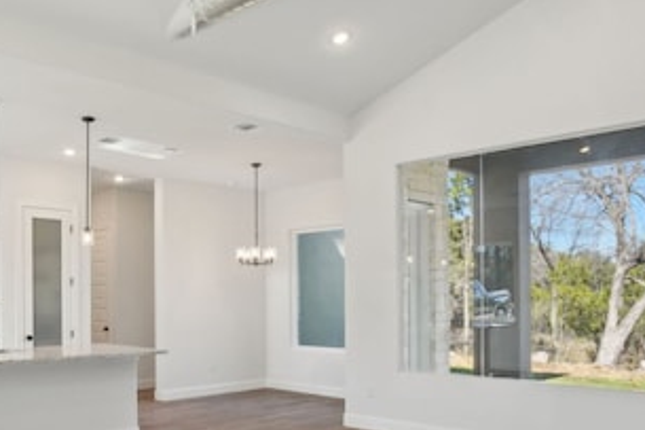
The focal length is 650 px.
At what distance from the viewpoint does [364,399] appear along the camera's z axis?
6.58 meters

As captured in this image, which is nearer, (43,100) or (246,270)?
(43,100)

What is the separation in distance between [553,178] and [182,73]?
3270mm

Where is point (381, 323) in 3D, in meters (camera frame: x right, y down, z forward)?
(0.58, 1.11, 6.53)

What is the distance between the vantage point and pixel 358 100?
6.83 m

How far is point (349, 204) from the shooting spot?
22.8ft

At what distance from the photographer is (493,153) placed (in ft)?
20.0

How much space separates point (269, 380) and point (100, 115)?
5.28 metres

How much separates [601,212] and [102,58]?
416 cm

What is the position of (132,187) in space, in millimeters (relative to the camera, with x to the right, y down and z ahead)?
(-2850, -389, 9512)

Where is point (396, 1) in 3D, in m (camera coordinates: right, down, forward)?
(0.55, -1.63, 5.42)

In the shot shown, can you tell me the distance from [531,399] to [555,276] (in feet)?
3.52

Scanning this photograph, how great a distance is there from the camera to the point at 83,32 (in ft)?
15.8

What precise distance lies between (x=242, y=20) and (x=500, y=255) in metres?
3.02

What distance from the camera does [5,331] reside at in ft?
23.1

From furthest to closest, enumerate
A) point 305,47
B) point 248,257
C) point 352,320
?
point 248,257
point 352,320
point 305,47

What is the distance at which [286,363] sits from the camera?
9540 mm

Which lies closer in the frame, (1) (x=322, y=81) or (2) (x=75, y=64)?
(2) (x=75, y=64)

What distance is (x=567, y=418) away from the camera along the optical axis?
5355 millimetres

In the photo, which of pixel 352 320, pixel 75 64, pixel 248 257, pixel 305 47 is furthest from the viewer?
pixel 248 257

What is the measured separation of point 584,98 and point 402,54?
1595 mm

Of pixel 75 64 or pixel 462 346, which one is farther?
pixel 462 346

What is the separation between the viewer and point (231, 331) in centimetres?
936
